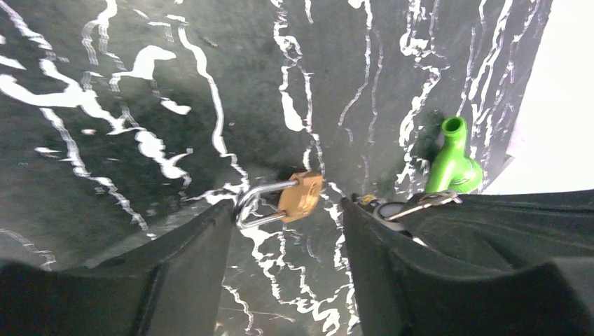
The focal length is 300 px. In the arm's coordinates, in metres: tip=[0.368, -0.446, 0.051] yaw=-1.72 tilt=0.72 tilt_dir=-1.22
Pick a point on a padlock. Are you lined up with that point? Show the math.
Padlock: pixel (300, 196)
Going straight down, the gripper lands at: (251, 178)
Error right in the picture ≈ 0.024 m
Error up in the picture ≈ -0.016 m
Picture right, in the arm's axes = (cos(yaw), sin(yaw)) = (cos(-1.72), sin(-1.72)) = (-0.149, -0.989)
Picture up, in the arm's axes = (-sin(yaw), cos(yaw)) = (0.989, -0.149)
Move = error right × picture right + error up × picture up = 0.024 × (-0.149, -0.989) + (-0.016) × (0.989, -0.149) = (-0.019, -0.021) m
Goal = tip + move = (0.368, -0.446) + (-0.019, -0.021) = (0.349, -0.467) m
Length of the move = √((-0.019)² + (-0.021)²) = 0.028 m
Lined up (within 0.02 m)? 0.028 ≥ 0.02, so no
